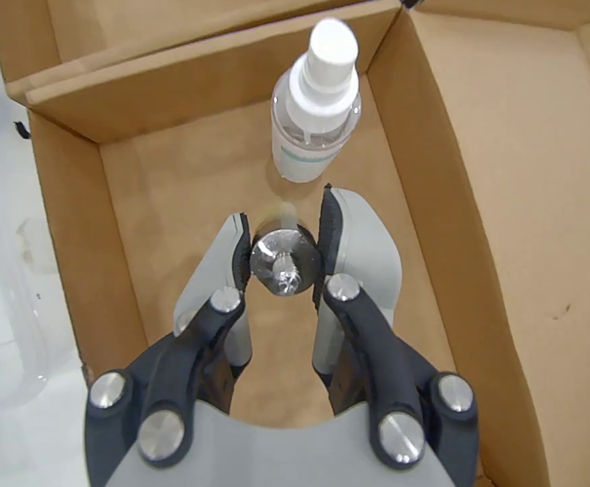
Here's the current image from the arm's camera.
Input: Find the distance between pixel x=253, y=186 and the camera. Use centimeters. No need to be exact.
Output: 23 centimeters.
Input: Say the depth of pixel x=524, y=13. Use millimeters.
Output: 197 millimeters.
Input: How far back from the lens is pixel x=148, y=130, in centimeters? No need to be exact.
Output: 22 centimeters.
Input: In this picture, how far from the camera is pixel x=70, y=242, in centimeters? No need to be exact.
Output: 17 centimeters.
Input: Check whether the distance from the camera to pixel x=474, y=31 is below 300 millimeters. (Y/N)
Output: Y.
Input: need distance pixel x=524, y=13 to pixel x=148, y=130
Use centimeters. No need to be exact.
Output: 28 centimeters.
